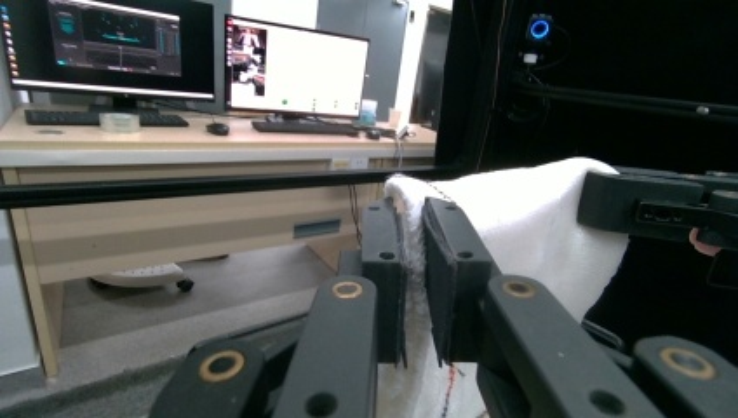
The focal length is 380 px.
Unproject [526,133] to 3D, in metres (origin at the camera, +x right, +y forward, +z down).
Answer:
(0.579, 1.392, -0.281)

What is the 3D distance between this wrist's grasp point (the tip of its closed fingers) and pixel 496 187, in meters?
0.064

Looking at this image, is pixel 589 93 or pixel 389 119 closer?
pixel 589 93

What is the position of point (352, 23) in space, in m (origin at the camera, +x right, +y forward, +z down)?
(-0.205, 4.490, -2.214)

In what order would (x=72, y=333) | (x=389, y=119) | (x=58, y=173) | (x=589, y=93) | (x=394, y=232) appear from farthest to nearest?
1. (x=389, y=119)
2. (x=72, y=333)
3. (x=589, y=93)
4. (x=58, y=173)
5. (x=394, y=232)

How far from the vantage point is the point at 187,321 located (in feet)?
4.824

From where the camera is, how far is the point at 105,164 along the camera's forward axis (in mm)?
1020

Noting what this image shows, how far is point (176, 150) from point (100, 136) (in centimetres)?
20.4

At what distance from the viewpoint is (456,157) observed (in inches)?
56.21

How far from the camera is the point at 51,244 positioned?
1.059 m

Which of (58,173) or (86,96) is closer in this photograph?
(58,173)

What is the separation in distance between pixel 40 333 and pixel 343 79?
141.1 cm

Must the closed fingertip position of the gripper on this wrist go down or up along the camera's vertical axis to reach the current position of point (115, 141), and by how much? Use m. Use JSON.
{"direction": "up", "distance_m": 0.196}

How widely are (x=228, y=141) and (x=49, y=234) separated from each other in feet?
1.819

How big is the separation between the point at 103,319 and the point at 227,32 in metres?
1.179

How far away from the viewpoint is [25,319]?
3.439ft

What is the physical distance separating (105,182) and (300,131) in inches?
32.28

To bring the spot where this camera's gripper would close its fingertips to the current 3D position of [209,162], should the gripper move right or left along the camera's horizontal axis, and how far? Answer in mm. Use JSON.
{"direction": "left", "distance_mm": 509}

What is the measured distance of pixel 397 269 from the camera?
8.2 centimetres

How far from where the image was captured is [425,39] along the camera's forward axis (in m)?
4.942

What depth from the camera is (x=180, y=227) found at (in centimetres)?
124.6

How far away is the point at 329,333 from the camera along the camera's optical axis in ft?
0.200

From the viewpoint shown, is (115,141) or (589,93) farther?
(589,93)

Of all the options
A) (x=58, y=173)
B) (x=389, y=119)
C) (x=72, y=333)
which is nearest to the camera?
(x=58, y=173)

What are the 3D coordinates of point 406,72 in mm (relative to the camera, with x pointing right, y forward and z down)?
(487, 5004, -1815)

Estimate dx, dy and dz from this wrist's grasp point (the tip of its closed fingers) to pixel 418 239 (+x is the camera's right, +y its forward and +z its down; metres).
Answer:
(0.004, -0.012, 0.001)

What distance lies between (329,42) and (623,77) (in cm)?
110.0
